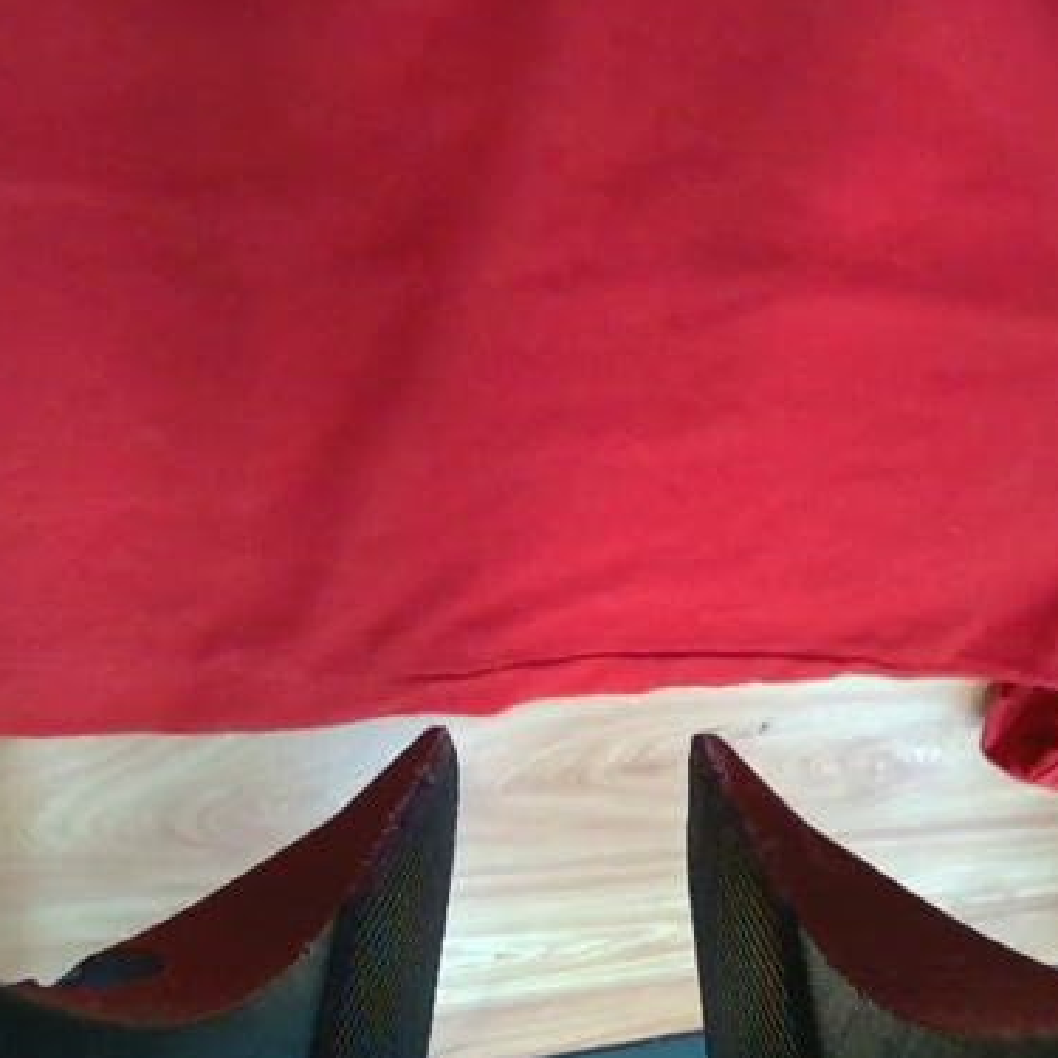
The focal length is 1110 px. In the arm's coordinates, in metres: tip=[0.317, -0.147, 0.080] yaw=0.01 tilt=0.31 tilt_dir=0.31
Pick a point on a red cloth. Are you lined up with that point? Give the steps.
Red cloth: at (286, 323)
Where the gripper would land: (461, 466)
Offset right in the image ≈ -0.025 m
Offset up in the image ≈ 0.032 m
Image right, in the arm's axes = (cos(yaw), sin(yaw)) = (cos(0.01), sin(0.01)) = (1.000, 0.010)
Image up, in the arm's axes = (-sin(yaw), cos(yaw)) = (-0.010, 1.000)
Move = offset right × image right + offset up × image up = -0.025 × (1.000, 0.010) + 0.032 × (-0.010, 1.000) = (-0.025, 0.032) m
New position = tip + move = (0.317, -0.147) + (-0.025, 0.032) = (0.292, -0.115) m
Length of the move = √((-0.025)² + 0.032²) = 0.041 m
Lined up (within 0.02 m)? 0.041 ≥ 0.02, so no
